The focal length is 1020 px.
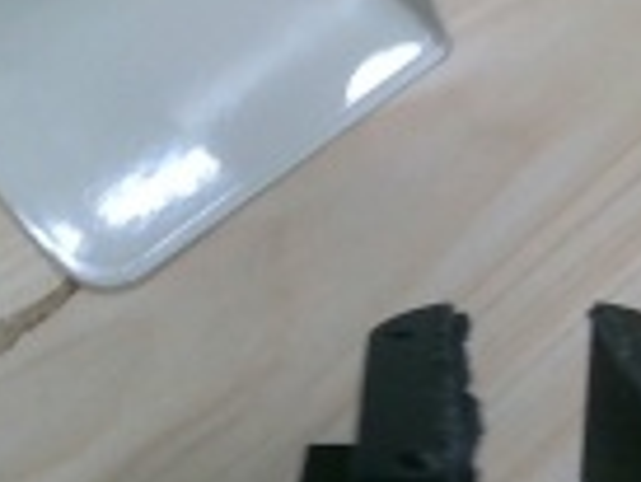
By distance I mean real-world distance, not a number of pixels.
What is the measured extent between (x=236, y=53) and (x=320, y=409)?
72 mm

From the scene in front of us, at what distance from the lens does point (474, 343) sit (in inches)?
7.15

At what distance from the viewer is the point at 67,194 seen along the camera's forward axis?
0.623ft

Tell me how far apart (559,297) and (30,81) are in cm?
10.6

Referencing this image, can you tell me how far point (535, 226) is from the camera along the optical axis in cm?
19.1

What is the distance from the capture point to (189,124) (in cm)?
19.7

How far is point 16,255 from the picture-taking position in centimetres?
18.6

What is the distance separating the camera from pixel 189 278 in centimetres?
18.5

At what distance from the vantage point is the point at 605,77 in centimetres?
20.5

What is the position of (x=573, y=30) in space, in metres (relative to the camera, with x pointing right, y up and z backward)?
(0.053, 0.043, -0.209)

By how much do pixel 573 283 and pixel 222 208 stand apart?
6.6 cm

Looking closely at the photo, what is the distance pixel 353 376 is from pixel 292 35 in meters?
0.070

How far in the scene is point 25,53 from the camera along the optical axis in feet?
0.660

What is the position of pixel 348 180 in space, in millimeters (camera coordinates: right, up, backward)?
(6, 11, -194)

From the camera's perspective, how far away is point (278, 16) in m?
0.207

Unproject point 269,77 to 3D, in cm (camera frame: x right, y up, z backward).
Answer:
(-0.9, 3.1, -20.1)
